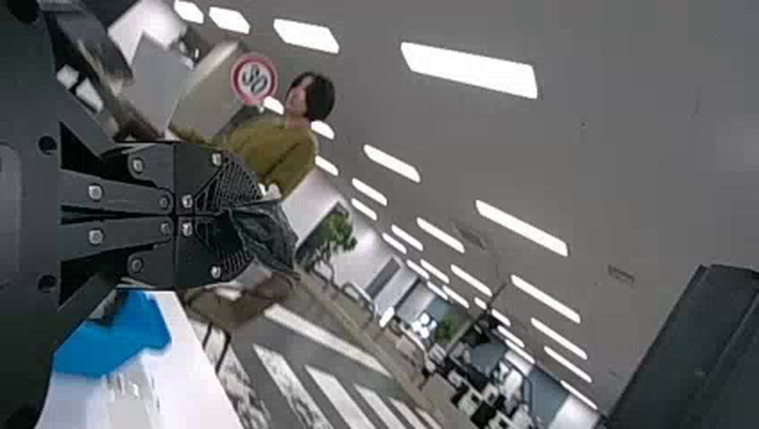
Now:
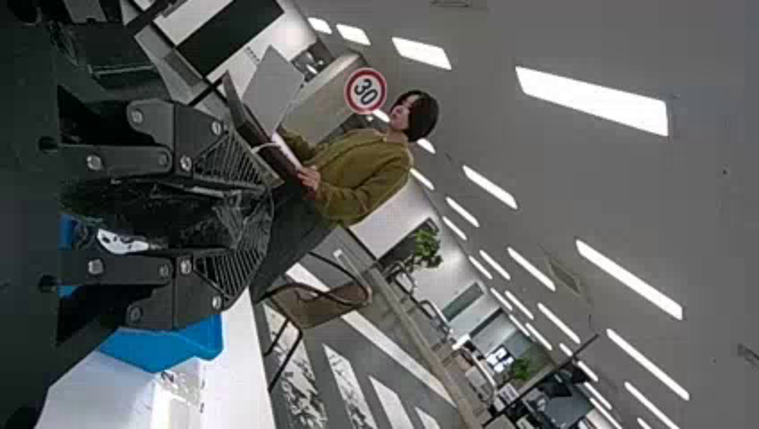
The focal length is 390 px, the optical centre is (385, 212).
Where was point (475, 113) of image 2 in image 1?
[368, 93]
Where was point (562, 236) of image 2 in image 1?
[464, 201]
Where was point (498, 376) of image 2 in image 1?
[425, 340]
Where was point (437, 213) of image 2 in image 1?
[345, 197]
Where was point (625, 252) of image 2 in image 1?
[517, 206]
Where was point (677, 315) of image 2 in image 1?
[563, 252]
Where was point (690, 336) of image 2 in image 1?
[575, 268]
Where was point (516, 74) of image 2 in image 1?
[401, 52]
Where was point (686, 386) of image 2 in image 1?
[578, 311]
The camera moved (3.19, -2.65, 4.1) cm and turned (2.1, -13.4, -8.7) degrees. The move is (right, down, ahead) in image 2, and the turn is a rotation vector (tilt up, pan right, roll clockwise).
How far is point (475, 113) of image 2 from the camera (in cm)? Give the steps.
Match in image 1: (368, 93)
Lens distortion: small
Corrected for the turn = (368, 93) rotated by (-2.1, 13.4, 8.7) degrees = (477, 112)
Parallax in x = 477 - 475 = 2 px, too small to triangulate
Depth by eye ≈ 444.6 cm
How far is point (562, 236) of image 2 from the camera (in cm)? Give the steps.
Match in image 1: (464, 201)
Lens distortion: small
Corrected for the turn = (464, 201) rotated by (-2.1, 13.4, 8.7) degrees = (565, 235)
Parallax in x = 565 - 562 = 3 px, too small to triangulate
Depth by eye ≈ 486.3 cm
